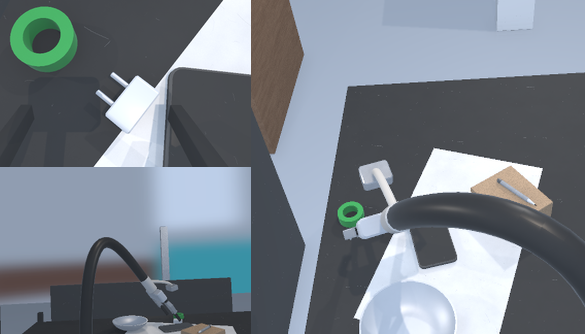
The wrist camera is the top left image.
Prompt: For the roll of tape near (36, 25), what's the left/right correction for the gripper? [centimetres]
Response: Left 6 cm.

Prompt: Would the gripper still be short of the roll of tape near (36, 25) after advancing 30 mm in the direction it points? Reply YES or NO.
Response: YES.

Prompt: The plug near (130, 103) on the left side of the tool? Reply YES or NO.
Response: NO.

